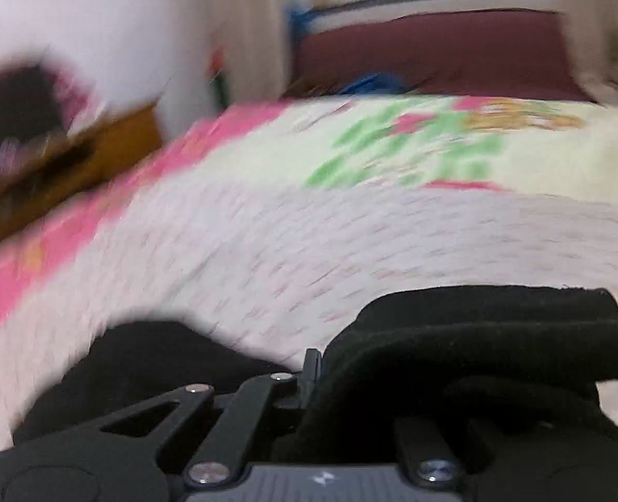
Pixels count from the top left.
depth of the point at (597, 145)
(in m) About 0.549m.
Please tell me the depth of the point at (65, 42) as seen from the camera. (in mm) 1543mm, roughly.
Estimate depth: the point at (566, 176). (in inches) It's roughly 19.3in from the lens.
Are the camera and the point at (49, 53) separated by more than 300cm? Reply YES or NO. NO
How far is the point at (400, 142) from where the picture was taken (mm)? 734mm from the camera.
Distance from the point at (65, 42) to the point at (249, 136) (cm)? Somewhere around 149.3cm.
